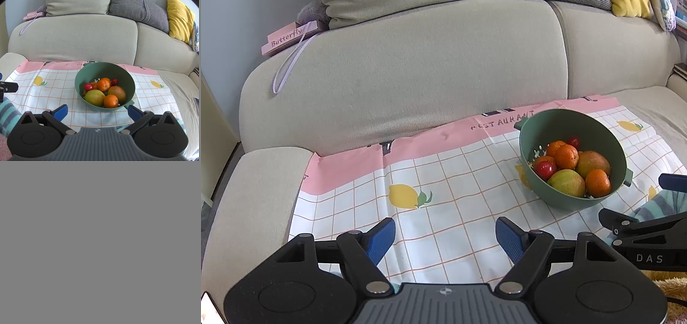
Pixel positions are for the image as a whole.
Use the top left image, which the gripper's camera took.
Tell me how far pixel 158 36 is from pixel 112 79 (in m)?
0.509

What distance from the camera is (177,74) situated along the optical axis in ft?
1.896

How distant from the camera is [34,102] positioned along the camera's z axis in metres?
0.294

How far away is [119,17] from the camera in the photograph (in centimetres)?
47.1

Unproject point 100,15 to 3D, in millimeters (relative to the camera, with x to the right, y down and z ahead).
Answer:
(15, -415, 460)

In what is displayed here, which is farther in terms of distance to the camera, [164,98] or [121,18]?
[121,18]

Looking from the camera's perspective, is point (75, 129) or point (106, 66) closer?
point (75, 129)

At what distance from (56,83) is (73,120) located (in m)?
0.183

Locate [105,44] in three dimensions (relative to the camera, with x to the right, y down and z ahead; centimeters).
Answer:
(4.3, -22.7, 50.3)

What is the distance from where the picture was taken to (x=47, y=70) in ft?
1.373

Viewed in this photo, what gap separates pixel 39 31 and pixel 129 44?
1.877 feet

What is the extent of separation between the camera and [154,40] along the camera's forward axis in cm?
50.4

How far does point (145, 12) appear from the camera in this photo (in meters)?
0.420

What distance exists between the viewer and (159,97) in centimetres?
34.6

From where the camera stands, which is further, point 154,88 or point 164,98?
point 154,88

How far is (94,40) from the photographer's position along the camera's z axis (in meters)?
0.491

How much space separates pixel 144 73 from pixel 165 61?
0.282 meters
